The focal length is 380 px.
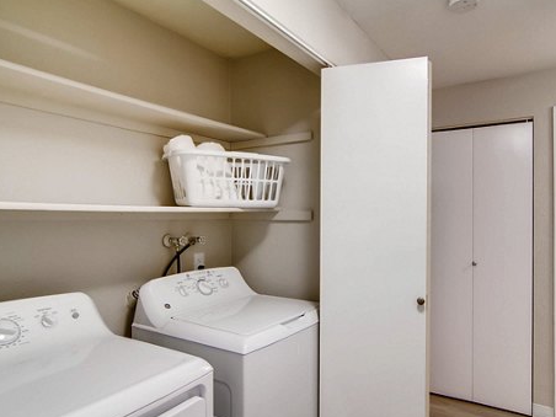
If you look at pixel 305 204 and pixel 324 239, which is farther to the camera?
pixel 305 204

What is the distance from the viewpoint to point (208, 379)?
48.9 inches

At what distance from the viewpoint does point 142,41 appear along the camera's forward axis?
6.36ft

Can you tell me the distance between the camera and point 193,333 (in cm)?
151

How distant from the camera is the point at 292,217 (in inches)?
87.3

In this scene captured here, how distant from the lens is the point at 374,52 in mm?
2190

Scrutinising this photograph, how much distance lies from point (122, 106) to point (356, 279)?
1.26m

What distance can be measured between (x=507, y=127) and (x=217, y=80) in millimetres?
2019

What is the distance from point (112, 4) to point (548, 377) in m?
3.35

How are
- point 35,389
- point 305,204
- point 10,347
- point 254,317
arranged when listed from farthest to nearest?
point 305,204 > point 254,317 > point 10,347 > point 35,389

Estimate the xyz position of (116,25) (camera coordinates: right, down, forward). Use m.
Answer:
(-0.75, -0.86, 1.83)

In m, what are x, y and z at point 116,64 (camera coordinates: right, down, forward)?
(-0.75, -0.67, 1.83)

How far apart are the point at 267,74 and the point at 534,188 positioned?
194cm

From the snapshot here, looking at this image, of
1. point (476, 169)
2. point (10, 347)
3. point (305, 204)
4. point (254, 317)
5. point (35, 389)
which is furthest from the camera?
point (476, 169)

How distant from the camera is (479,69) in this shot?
8.03 ft

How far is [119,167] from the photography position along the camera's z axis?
6.00 feet

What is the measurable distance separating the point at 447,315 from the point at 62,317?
2.51 meters

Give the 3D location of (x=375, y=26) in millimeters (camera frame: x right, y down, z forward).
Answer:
(523, -967, 1987)

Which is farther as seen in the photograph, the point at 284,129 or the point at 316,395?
the point at 284,129

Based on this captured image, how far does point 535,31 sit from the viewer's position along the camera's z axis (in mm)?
1921

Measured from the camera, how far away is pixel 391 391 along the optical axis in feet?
5.37

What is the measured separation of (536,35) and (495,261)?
1.48 meters

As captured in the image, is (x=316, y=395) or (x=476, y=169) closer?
(x=316, y=395)
